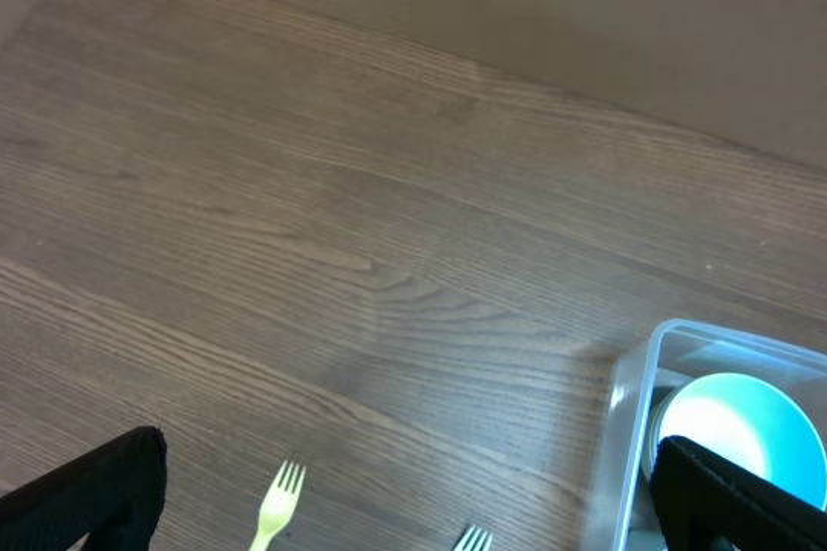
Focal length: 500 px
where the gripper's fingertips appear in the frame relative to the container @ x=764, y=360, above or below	below
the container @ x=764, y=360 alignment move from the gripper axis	25.8 centimeters right / 14.3 centimeters down
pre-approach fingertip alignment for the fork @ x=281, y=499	10.7 centimeters left / 26.4 centimeters down
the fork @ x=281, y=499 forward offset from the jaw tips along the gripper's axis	20.7 centimeters
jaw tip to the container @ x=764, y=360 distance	37.4 centimeters
